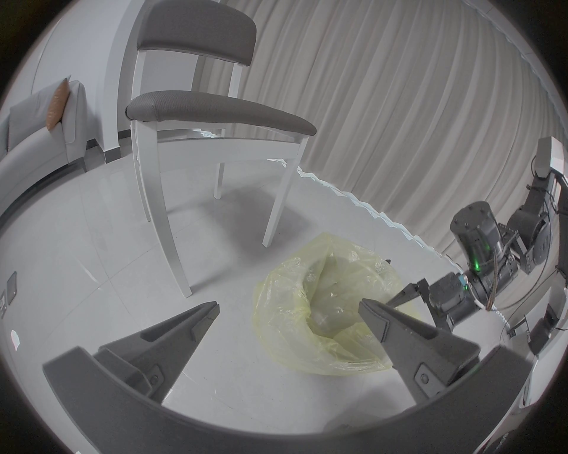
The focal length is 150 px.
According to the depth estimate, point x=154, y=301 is 31.3 cm from the camera.
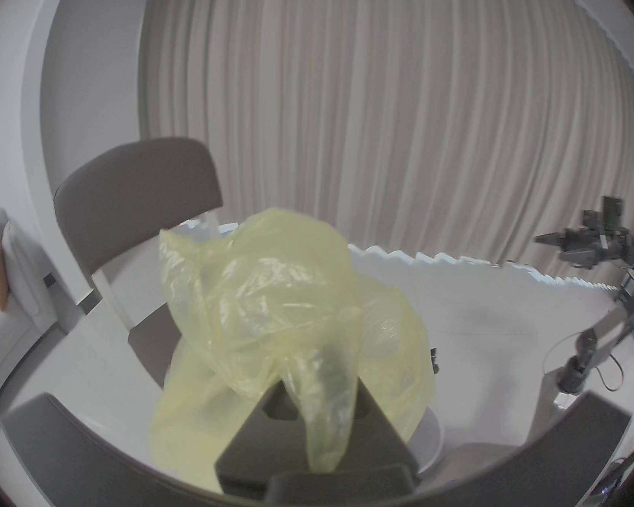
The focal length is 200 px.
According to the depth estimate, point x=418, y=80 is 82.3 cm from the camera.
